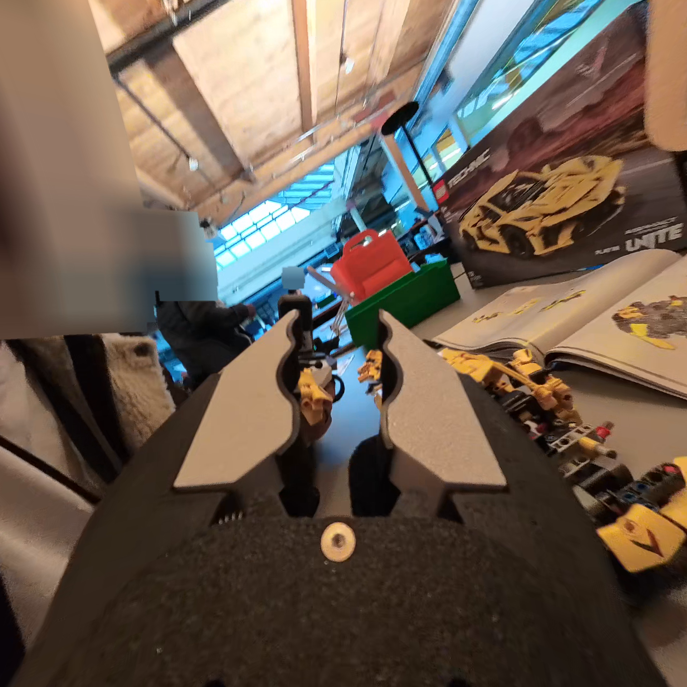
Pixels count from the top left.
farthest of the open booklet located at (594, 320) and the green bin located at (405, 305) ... the green bin
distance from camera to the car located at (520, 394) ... 8.3 inches
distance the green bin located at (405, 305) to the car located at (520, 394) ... 19.8 inches
